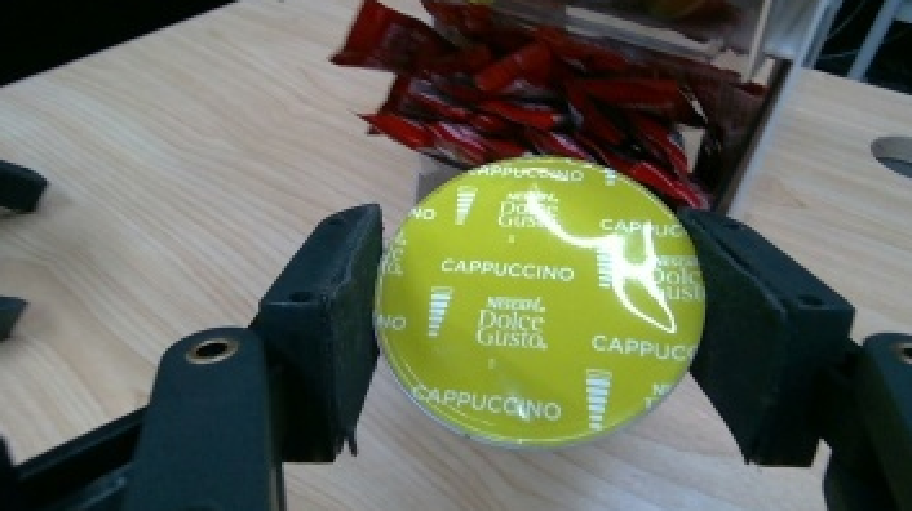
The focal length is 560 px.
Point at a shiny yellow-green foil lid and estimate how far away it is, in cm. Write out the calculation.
Location: (538, 300)
Edge pixels: (375, 303), (704, 303)
Size in pixels = 704 − 375 = 329 px
True size ≈ 5.4 cm
Distance from the camera = focal length × true size ÷ size in pixels = 560 × 5.4 ÷ 329 = 9.2 cm
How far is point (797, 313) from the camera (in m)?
0.072
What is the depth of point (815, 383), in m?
0.075
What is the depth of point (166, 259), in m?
0.281
